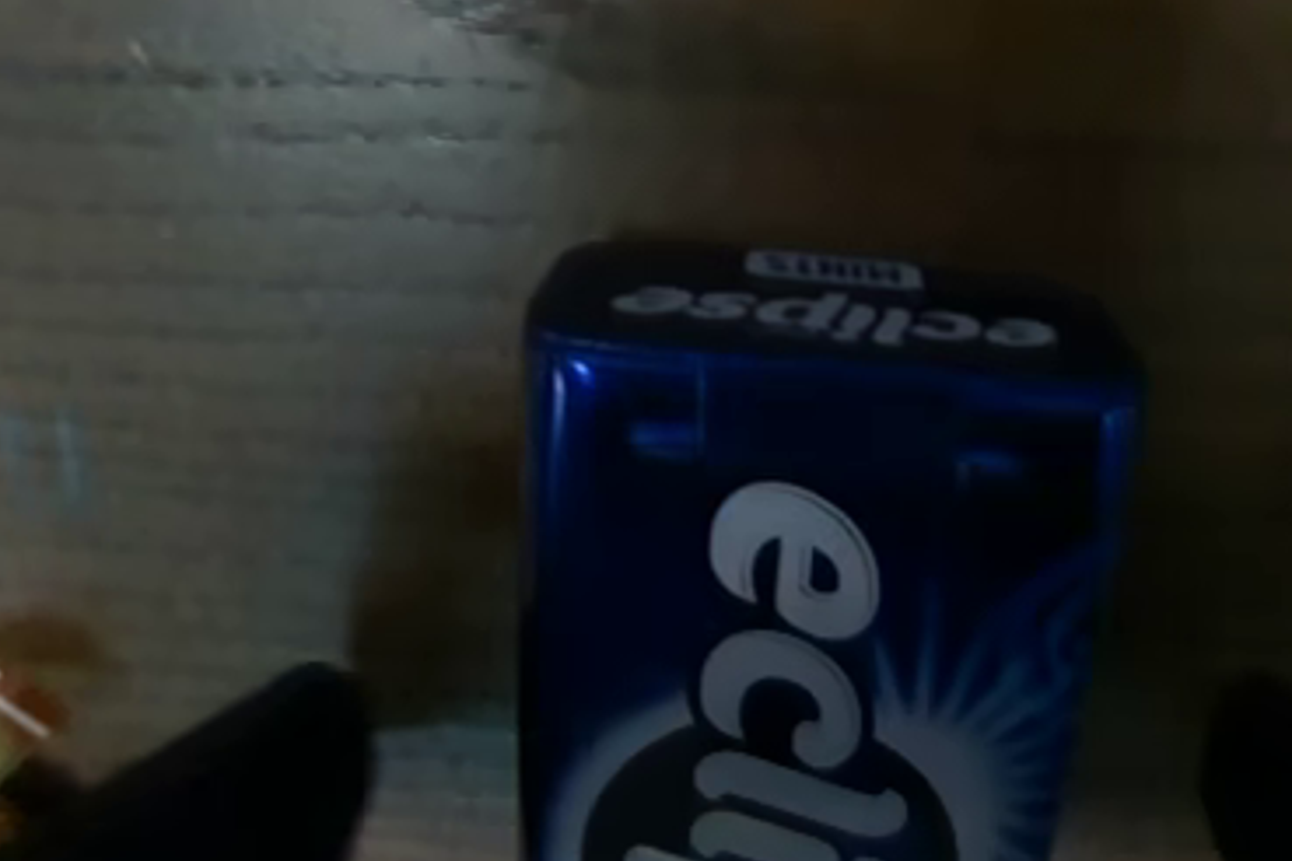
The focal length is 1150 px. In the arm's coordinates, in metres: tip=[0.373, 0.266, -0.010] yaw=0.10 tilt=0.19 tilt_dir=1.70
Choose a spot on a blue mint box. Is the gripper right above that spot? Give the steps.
Blue mint box: pixel (821, 547)
Where the gripper would land: (809, 653)
Error right in the picture ~ 0.000 m
Error up in the picture ~ 0.024 m
Picture right, in the arm's axes = (cos(yaw), sin(yaw)) = (cos(0.10), sin(0.10)) = (0.995, 0.100)
Picture up, in the arm's axes = (-sin(yaw), cos(yaw)) = (-0.100, 0.995)
Move = error right * picture right + error up * picture up = 0.000 * (0.995, 0.100) + 0.024 * (-0.100, 0.995) = (-0.002, 0.024) m
Goal = tip + move = (0.373, 0.266) + (-0.002, 0.024) = (0.371, 0.290) m
Length of the move = sqrt((-0.002)**2 + 0.024**2) = 0.024 m
Lined up (within 0.02 m)? 0.024 >= 0.02, so no
